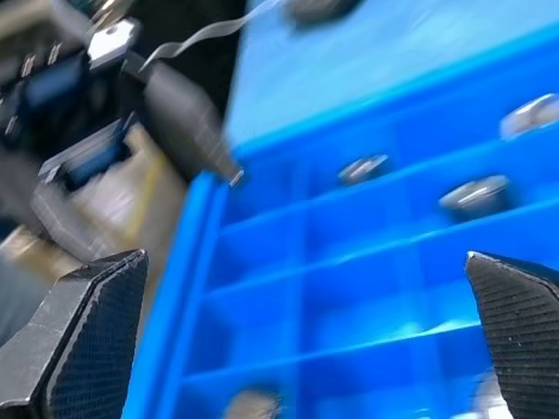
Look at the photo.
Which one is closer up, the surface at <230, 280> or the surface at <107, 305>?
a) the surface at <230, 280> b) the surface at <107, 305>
b)
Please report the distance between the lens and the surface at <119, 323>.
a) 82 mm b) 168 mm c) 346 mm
a)
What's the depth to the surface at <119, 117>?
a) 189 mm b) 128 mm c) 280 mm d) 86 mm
a)
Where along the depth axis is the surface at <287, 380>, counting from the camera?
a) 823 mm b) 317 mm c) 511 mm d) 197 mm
d)
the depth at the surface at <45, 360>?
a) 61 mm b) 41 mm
a)
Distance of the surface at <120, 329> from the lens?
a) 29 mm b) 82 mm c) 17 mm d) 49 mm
b)
